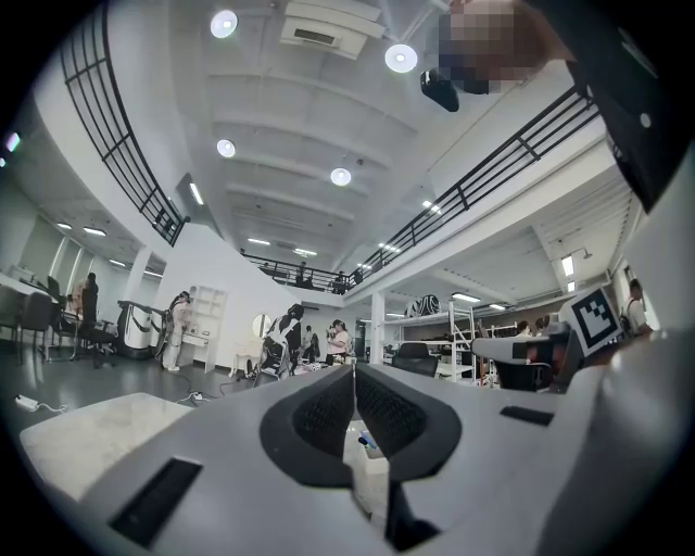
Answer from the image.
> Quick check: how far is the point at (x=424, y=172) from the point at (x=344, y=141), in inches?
89.1
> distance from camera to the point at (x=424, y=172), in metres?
3.208
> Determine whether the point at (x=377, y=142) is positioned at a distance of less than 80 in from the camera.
no
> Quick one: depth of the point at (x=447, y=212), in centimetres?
257.4
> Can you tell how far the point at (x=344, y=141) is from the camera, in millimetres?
3630
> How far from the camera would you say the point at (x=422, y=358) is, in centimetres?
157.8
